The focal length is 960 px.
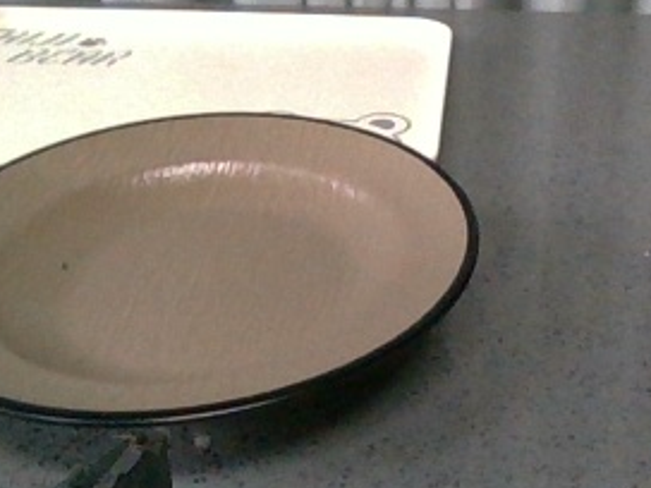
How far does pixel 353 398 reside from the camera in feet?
1.209

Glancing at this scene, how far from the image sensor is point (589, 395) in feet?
1.183

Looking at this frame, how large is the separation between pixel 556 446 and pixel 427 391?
0.057 m

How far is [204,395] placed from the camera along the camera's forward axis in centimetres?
31.2

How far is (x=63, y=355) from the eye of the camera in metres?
0.387

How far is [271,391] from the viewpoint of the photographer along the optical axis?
30.3cm

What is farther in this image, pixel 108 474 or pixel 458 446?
pixel 458 446

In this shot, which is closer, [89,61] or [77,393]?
[77,393]

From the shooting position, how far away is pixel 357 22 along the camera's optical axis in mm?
731

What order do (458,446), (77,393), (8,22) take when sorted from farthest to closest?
(8,22) → (458,446) → (77,393)

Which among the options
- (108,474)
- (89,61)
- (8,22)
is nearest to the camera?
(108,474)

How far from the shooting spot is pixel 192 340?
0.393 metres

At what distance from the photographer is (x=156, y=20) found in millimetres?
772

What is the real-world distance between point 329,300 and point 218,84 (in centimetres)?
29.6

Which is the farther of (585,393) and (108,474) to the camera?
(585,393)

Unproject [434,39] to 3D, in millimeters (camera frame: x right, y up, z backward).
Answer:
(81, 151, -702)

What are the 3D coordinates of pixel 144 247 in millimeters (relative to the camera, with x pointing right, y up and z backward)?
(-80, -2, -443)

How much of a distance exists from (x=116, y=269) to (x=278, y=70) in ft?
0.920

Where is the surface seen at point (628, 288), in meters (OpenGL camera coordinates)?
(0.139, -0.020, -0.424)

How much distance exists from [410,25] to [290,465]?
46.0cm

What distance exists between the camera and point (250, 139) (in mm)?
479

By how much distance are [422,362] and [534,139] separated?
0.233 meters

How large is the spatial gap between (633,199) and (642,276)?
77 mm
